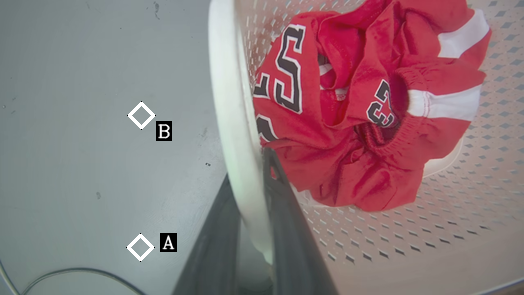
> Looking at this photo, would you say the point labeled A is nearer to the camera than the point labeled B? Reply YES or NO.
YES
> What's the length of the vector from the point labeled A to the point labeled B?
260mm
